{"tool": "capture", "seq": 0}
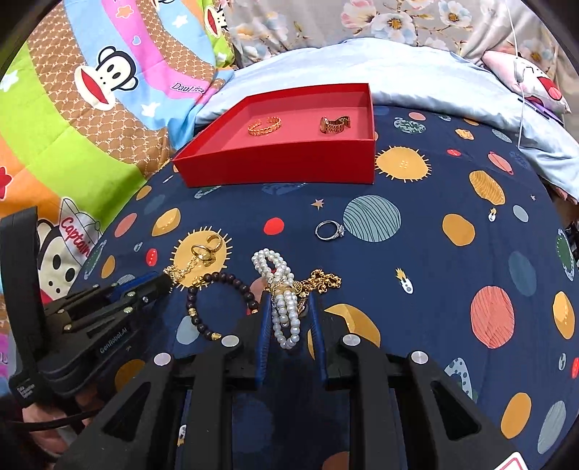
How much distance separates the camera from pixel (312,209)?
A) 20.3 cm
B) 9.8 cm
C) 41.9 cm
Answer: A) 20.3 cm
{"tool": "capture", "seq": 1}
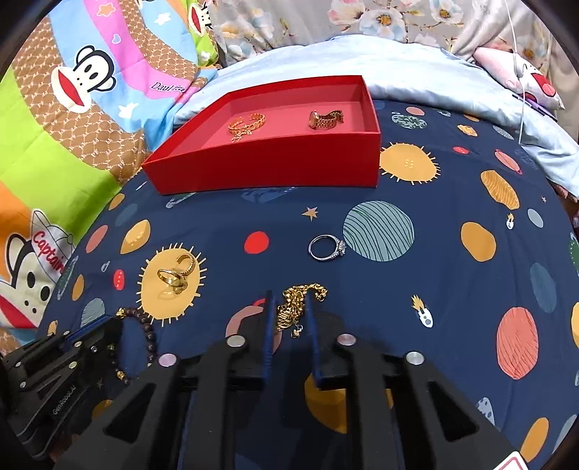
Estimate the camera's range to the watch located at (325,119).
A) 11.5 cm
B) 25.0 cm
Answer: B) 25.0 cm
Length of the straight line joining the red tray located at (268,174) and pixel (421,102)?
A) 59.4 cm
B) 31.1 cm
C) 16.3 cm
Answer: B) 31.1 cm
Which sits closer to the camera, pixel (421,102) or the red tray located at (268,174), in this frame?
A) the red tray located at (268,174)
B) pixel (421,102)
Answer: A) the red tray located at (268,174)
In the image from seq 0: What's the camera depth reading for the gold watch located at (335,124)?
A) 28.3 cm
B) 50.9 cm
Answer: A) 28.3 cm
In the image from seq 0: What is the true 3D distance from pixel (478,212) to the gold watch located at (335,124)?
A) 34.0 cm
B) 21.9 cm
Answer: B) 21.9 cm
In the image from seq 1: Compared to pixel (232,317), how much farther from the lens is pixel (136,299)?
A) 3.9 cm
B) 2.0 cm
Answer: B) 2.0 cm
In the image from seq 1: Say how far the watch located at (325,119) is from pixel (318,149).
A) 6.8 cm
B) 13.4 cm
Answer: B) 13.4 cm
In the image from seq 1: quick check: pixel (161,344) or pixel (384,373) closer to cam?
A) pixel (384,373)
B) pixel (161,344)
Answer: A) pixel (384,373)
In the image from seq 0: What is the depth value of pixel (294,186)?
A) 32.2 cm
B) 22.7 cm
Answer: B) 22.7 cm
